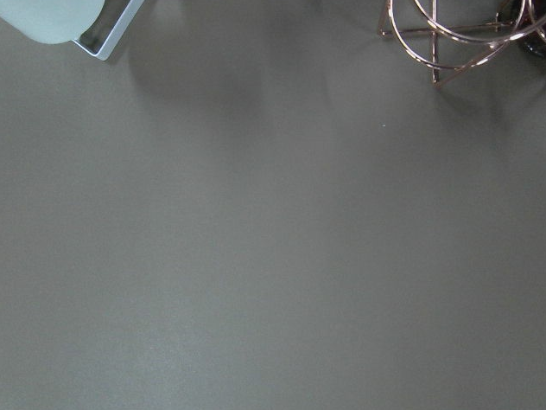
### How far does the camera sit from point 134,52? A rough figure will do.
36 centimetres

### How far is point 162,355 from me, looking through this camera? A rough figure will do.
38 centimetres

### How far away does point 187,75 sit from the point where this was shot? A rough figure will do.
35 centimetres

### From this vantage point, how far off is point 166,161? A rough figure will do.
36 centimetres

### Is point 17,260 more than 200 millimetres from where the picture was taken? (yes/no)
yes

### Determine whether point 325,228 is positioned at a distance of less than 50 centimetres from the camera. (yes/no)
yes

